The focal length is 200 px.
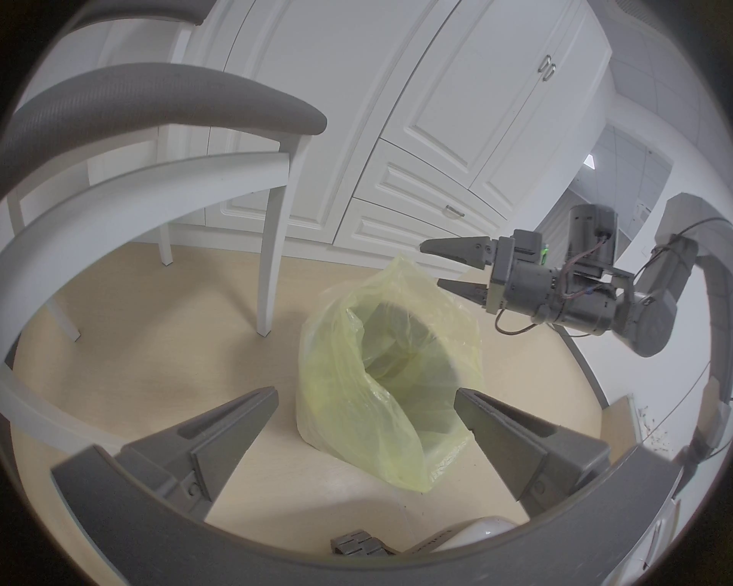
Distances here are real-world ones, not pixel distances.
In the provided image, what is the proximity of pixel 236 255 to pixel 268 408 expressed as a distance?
2.030ft

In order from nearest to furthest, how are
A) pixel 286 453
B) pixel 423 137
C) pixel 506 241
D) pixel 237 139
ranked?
pixel 506 241, pixel 286 453, pixel 237 139, pixel 423 137

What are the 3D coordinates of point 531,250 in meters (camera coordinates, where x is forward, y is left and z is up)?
(0.179, -0.184, 0.048)

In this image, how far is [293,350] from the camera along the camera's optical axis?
0.44 meters

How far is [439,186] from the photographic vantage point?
592mm

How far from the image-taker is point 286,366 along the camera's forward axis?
0.40 metres

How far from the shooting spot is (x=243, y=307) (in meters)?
0.45

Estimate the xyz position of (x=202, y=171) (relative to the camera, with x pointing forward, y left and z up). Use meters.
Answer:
(0.102, 0.119, 0.089)

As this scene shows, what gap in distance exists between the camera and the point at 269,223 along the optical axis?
249 millimetres

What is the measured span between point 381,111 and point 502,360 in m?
1.04

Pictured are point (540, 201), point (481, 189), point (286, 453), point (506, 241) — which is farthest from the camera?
point (540, 201)

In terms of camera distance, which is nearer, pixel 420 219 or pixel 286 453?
pixel 286 453

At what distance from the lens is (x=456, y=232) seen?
785 mm

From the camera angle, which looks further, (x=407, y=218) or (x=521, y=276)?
(x=407, y=218)

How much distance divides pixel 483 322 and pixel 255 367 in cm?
101.6

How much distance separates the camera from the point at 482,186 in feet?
2.08

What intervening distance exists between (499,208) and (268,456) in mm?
1128

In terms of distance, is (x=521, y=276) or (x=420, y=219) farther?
(x=420, y=219)

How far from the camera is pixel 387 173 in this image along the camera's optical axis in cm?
51.7

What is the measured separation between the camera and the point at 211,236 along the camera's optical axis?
1.614ft

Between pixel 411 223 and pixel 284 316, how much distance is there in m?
0.53

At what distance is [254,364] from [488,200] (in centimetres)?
97.5

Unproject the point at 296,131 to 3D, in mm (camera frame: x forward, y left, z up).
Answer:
(141, 63, 146)
